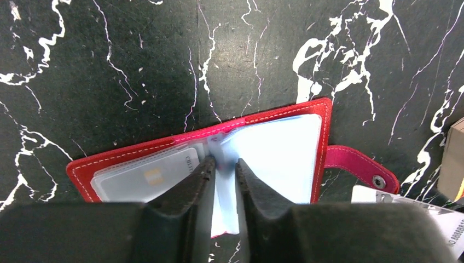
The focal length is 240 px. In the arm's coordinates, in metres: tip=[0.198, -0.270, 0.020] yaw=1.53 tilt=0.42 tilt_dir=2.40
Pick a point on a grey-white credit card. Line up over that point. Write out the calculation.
Grey-white credit card: at (135, 183)
Where the gripper would land: (223, 161)
Error right in the picture ≈ -0.053 m
Error up in the picture ≈ -0.002 m
Picture right, in the arm's axes = (cos(yaw), sin(yaw)) = (cos(1.53), sin(1.53)) = (0.041, 0.999)
Picture up, in the arm's axes = (-sin(yaw), cos(yaw)) = (-0.999, 0.041)
Move = error right · picture right + error up · picture up = -0.053 · (0.041, 0.999) + (-0.002) · (-0.999, 0.041) = (0.000, -0.053) m
Goal = tip + move = (0.198, -0.270) + (0.000, -0.053) = (0.198, -0.323) m
Length of the move = √(0.000² + (-0.053)²) = 0.053 m
Already lined up (within 0.02 m)? 0.053 ≥ 0.02, so no
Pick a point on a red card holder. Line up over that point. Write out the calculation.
Red card holder: at (337, 156)
Where the gripper would land: (223, 161)
Error right in the picture ≈ 0.086 m
Error up in the picture ≈ -0.012 m, ignoring height (the point only appears above the landing spot because of the viewpoint)
Picture right, in the arm's axes = (cos(yaw), sin(yaw)) = (cos(1.53), sin(1.53)) = (0.041, 0.999)
Picture up, in the arm's axes = (-sin(yaw), cos(yaw)) = (-0.999, 0.041)
Move = error right · picture right + error up · picture up = 0.086 · (0.041, 0.999) + (-0.012) · (-0.999, 0.041) = (0.016, 0.085) m
Goal = tip + move = (0.198, -0.270) + (0.016, 0.085) = (0.214, -0.185) m
Length of the move = √(0.016² + 0.085²) = 0.086 m
Already lined up (within 0.02 m)? 0.086 ≥ 0.02, so no
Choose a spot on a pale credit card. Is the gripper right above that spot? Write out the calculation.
Pale credit card: at (448, 218)
Where the gripper would land: (223, 161)
Error right in the picture ≈ 0.094 m
Error up in the picture ≈ -0.001 m
Picture right, in the arm's axes = (cos(yaw), sin(yaw)) = (cos(1.53), sin(1.53)) = (0.041, 0.999)
Picture up, in the arm's axes = (-sin(yaw), cos(yaw)) = (-0.999, 0.041)
Move = error right · picture right + error up · picture up = 0.094 · (0.041, 0.999) + (-0.001) · (-0.999, 0.041) = (0.005, 0.094) m
Goal = tip + move = (0.198, -0.270) + (0.005, 0.094) = (0.203, -0.176) m
Length of the move = √(0.005² + 0.094²) = 0.094 m
Lined up (within 0.02 m)? 0.094 ≥ 0.02, so no
